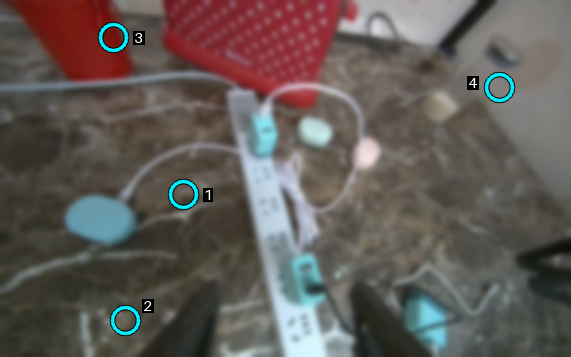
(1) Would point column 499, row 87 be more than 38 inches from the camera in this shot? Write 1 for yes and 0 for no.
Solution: 0
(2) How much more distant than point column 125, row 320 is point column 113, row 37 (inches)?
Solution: It's 2.8 inches deeper.
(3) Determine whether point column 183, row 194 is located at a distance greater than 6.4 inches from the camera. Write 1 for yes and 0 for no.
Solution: 1
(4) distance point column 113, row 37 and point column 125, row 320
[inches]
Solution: About 13.0 inches, straight-line.
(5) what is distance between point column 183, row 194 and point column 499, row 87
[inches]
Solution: About 34.0 inches, straight-line.
